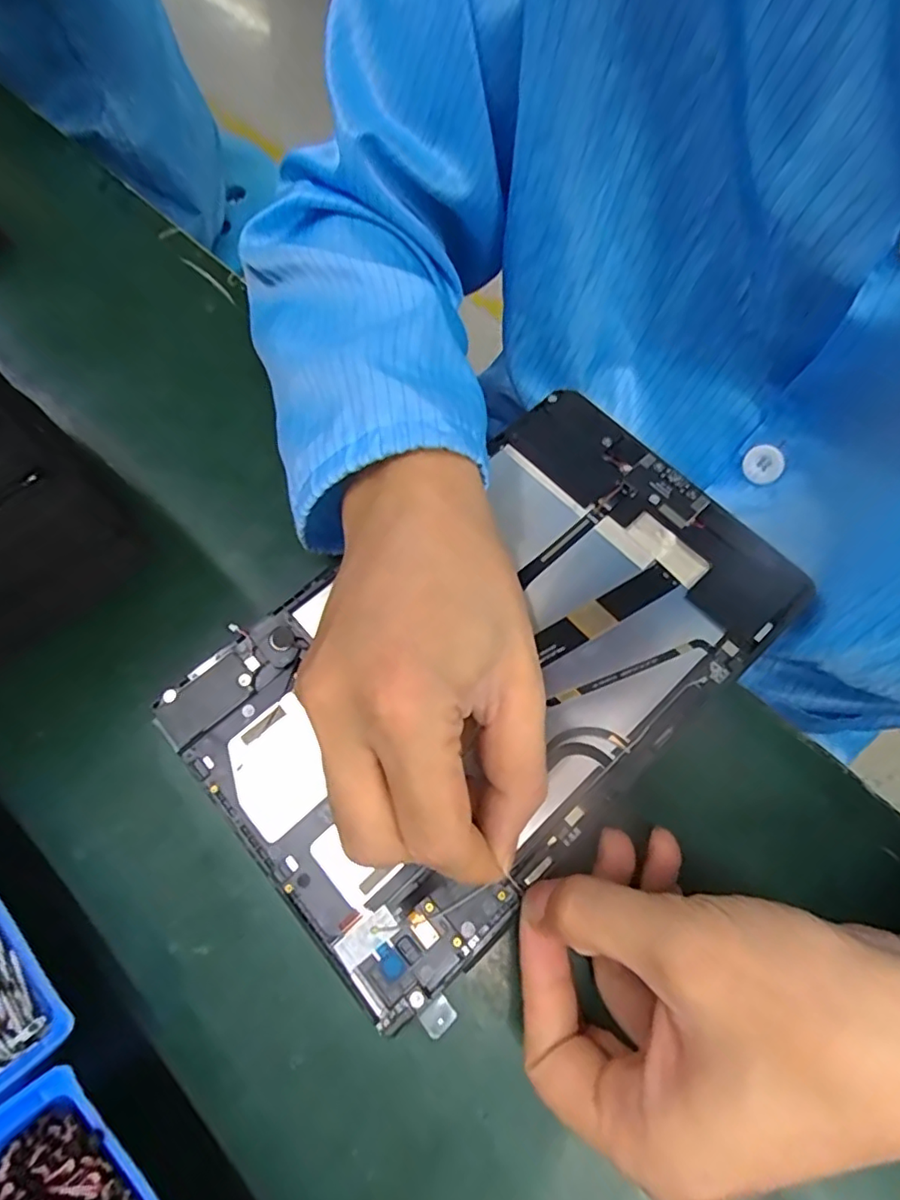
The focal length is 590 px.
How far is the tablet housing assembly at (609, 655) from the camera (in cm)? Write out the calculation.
Edges: (652, 450), (277, 892)
Real size ~ 24.4 cm
Size in the image = sqrt((652 - 277)**2 + (892 - 450)**2) = 580 px
Distance = focal length * real size / size in the image = 590 * 24.4 / 580 = 24.8 cm
